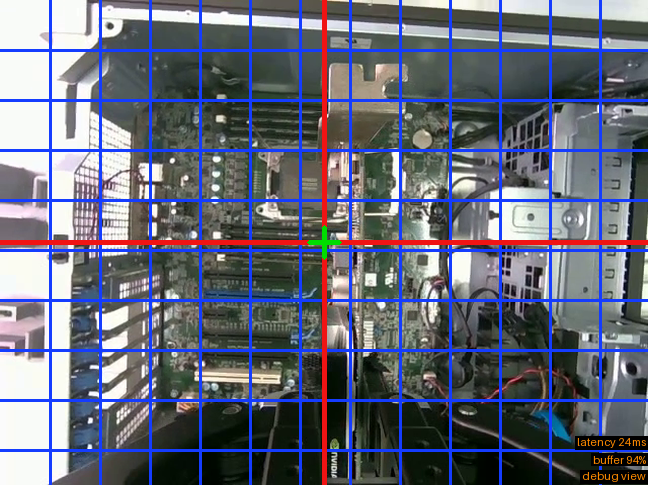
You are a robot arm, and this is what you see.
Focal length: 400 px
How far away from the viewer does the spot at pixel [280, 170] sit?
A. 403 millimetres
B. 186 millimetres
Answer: A
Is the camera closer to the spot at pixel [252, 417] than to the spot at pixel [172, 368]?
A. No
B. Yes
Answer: B
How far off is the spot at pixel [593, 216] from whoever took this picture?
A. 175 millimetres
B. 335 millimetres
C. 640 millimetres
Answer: B
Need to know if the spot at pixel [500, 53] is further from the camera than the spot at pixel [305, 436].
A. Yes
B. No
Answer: A
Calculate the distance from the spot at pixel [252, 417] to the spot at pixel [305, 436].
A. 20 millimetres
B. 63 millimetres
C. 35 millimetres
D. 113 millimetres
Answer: A
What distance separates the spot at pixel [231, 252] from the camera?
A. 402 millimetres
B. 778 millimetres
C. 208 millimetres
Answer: A
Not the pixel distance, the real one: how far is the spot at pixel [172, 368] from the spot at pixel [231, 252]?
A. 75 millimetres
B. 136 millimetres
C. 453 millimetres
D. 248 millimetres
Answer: B
